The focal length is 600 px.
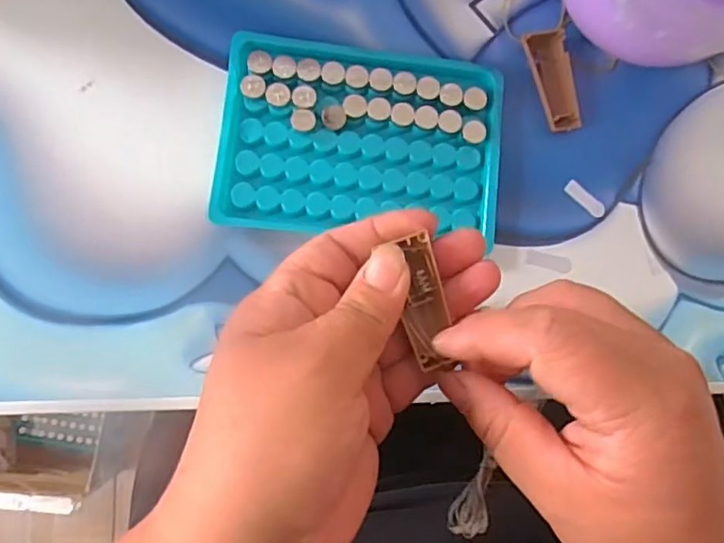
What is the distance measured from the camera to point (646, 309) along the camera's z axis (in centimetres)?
29.3

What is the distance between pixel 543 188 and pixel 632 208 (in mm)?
46

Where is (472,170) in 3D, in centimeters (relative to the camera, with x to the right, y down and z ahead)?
(5.4, -4.9, 28.9)

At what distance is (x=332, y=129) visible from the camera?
0.937 feet

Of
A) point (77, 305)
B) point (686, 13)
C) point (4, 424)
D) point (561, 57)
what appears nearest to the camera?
point (686, 13)

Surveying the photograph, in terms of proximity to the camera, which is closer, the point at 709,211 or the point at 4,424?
the point at 709,211

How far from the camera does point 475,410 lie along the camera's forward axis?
8.33 inches

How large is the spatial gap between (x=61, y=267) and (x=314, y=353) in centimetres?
15.3

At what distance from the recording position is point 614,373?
6.88 inches

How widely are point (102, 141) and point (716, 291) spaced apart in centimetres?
30.4

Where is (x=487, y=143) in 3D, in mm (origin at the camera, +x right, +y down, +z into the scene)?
(61, -62, 291)

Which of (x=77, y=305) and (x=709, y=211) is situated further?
(x=709, y=211)

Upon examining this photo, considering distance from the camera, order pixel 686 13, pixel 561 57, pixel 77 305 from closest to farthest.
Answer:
pixel 686 13
pixel 77 305
pixel 561 57

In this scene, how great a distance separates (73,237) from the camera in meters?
0.276

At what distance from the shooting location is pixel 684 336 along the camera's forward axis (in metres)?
0.293

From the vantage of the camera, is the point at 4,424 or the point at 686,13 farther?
the point at 4,424

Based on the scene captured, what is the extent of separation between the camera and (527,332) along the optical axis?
18.1 cm

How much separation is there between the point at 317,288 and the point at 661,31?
0.183 metres

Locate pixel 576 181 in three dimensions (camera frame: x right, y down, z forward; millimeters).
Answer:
(107, -45, 297)

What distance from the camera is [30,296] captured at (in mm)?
270

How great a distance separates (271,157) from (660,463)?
202mm

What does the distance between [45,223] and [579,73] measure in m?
0.267

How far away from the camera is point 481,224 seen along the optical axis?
28.6 cm
